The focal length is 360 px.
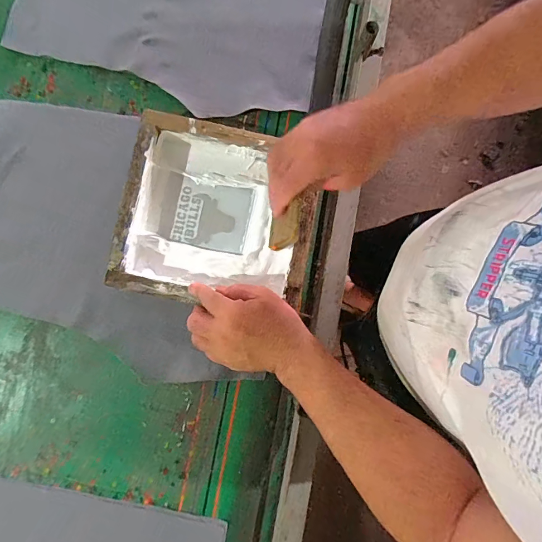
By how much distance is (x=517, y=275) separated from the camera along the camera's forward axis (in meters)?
0.281

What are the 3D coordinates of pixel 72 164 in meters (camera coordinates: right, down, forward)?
(-0.288, -0.154, 0.526)

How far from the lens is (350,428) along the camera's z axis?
37.0 cm

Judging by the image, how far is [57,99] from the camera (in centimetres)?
54.9

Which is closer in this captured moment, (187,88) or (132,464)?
(132,464)

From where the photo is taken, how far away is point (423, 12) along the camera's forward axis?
1.441m

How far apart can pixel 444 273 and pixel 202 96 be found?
0.424m

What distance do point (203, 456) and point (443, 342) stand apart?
35.1 centimetres

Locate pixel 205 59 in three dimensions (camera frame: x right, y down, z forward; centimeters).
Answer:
(-9.9, -32.0, 55.0)

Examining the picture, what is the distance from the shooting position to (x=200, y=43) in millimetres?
555

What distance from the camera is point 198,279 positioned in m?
0.513

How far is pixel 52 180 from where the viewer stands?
52.3 centimetres

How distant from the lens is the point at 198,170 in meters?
0.530

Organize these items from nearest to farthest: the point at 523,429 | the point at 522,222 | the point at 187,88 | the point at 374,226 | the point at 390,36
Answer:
the point at 523,429 < the point at 522,222 < the point at 187,88 < the point at 374,226 < the point at 390,36

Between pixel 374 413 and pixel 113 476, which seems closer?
pixel 374 413

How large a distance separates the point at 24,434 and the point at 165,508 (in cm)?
21.9

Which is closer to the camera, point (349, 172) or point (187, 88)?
point (349, 172)

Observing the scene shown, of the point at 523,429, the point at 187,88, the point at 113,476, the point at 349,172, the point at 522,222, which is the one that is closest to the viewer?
the point at 523,429

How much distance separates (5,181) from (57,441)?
0.375 m

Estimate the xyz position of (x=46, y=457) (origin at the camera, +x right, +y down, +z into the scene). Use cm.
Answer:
(-30.7, 25.5, 49.6)

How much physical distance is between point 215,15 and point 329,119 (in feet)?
1.105

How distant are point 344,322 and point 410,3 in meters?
1.473

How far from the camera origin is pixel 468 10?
4.767 ft
